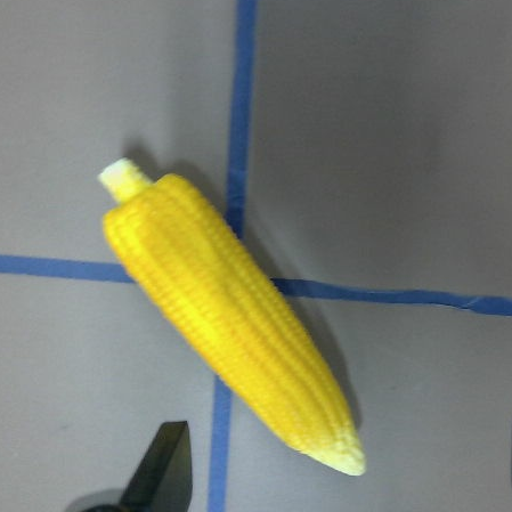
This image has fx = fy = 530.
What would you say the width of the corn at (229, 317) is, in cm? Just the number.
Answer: 5
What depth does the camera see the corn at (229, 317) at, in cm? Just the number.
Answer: 25
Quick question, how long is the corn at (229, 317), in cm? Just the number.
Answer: 21
